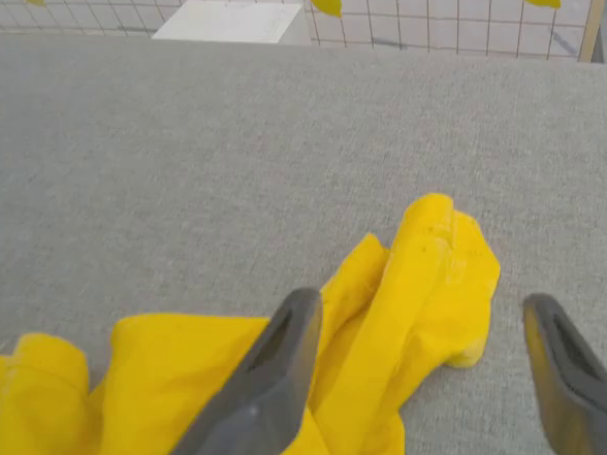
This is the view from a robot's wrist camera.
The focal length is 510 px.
Prompt: Distance to the spot at pixel (511, 115) exceeds distance to the spot at pixel (443, 408) by how much?
Options: 8 in | 4 in
Response: 4 in

Prompt: Give the depth of the spot at pixel (113, 374) relative to the camera.
Options: 3 in | 7 in
Response: 7 in

Prompt: How far is the spot at pixel (435, 336) from me, looking through this camera?
Options: 14 in | 7 in
Response: 7 in

Prompt: How far does the spot at pixel (220, 348) lie from the point of view of this shot?
Options: 4 in | 7 in | 13 in
Response: 7 in

Prompt: i need the depth for the spot at pixel (140, 436)
Options: 5 in | 3 in | 6 in | 9 in
Response: 6 in

Prompt: Where along the depth axis is the spot at pixel (193, 377), counting from the camera?
Options: 32 in | 7 in | 19 in | 12 in
Response: 7 in

